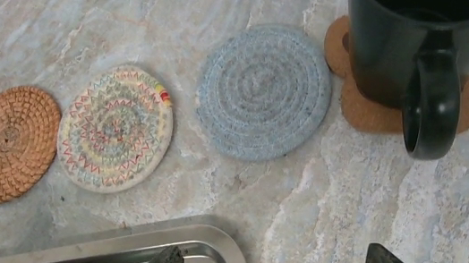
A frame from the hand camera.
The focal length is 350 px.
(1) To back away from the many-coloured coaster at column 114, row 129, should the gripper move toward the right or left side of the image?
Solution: right
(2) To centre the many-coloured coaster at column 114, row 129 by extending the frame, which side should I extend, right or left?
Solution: left
